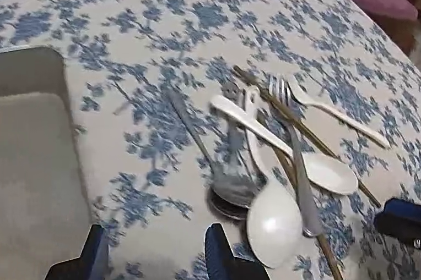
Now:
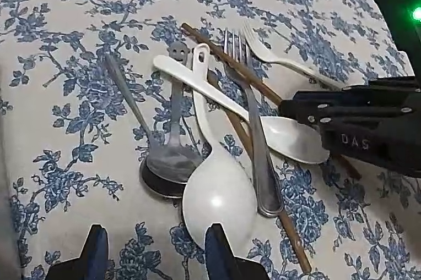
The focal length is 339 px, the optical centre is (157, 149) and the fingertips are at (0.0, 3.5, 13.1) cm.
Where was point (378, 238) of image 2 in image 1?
[394, 257]
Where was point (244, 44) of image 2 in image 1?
[286, 87]
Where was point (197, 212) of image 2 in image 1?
[256, 232]
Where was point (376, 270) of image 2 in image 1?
out of view
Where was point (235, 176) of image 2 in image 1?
[286, 203]
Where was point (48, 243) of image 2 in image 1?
[128, 256]
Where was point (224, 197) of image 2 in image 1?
[277, 220]
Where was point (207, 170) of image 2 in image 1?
[264, 198]
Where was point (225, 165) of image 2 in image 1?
[279, 194]
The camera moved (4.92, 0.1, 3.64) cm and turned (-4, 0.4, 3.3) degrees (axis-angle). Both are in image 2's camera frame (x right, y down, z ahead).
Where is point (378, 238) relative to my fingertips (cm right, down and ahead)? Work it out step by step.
Match in image 1: (394, 257)
Lens distortion: too large to triangulate
Depth by eye ≈ 21.2 cm
Right of the camera ≈ 16.9 cm
Down from the camera ≈ 6.8 cm
Offset = (right, down, depth) - fingertips = (16.9, 6.8, 21.2) - (0.0, 3.5, 13.1) = (16.9, 3.3, 8.1) cm
Would the fingertips close on that exact spot? no
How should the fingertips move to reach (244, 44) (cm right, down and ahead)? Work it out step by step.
Match in image 1: (286, 87)
Lens distortion: too large to triangulate
Depth by eye ≈ 31.2 cm
Right of the camera ≈ 8.5 cm
Down from the camera ≈ -10.3 cm
Offset = (right, down, depth) - fingertips = (8.5, -10.3, 31.2) - (0.0, 3.5, 13.1) = (8.5, -13.8, 18.1) cm
Would the fingertips close on that exact spot? no
